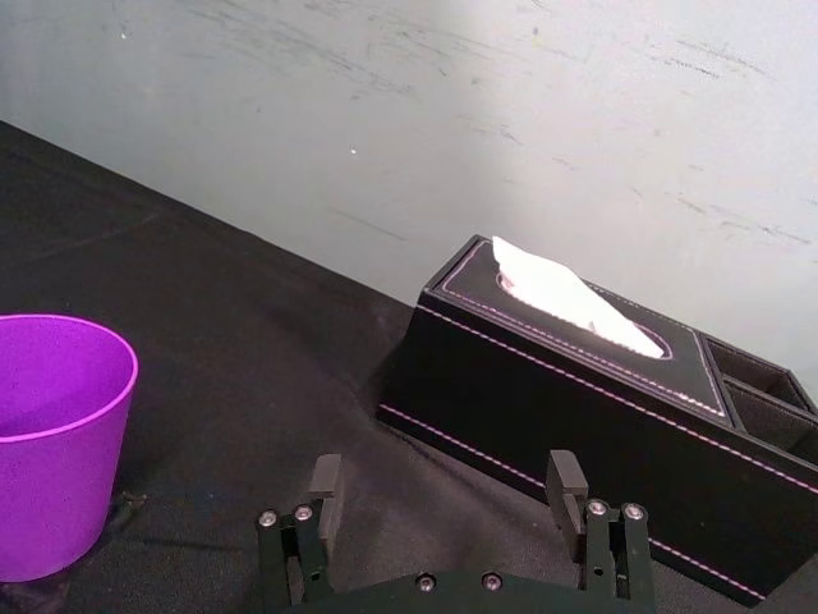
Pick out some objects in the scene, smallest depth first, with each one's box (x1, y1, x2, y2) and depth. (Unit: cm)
1. purple cup: [0, 315, 138, 582], 20.1 cm
2. black tissue box: [378, 237, 818, 604], 24.6 cm
3. white tissue: [493, 237, 663, 358], 30.4 cm

